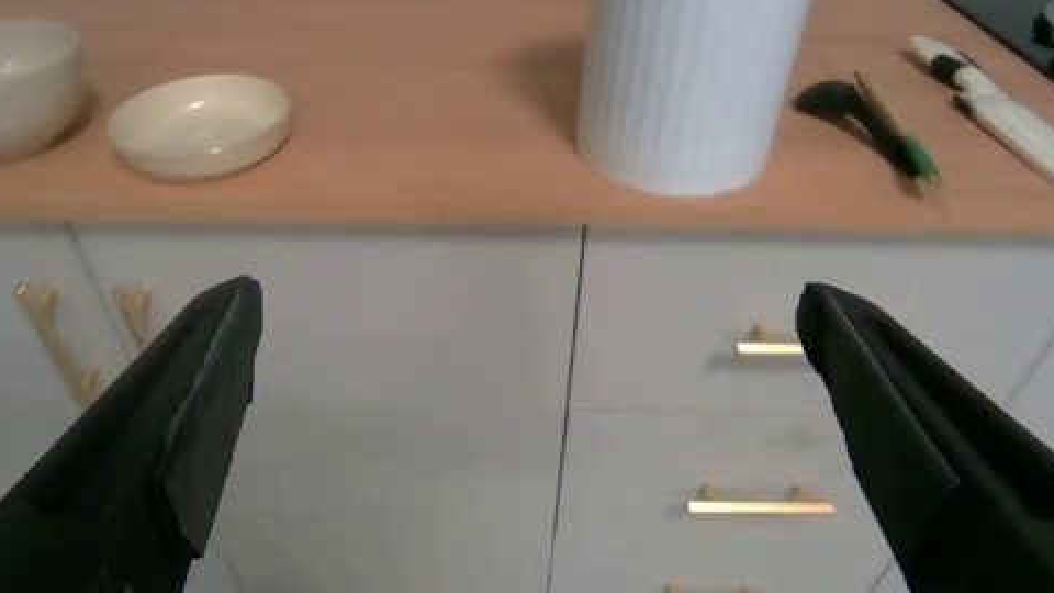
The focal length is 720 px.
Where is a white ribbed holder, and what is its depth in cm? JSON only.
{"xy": [699, 47], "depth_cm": 41.4}
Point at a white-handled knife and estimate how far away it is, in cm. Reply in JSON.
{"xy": [1008, 113], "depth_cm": 55.7}
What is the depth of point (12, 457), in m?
0.722
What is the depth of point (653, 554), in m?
0.813
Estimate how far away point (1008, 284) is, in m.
0.534
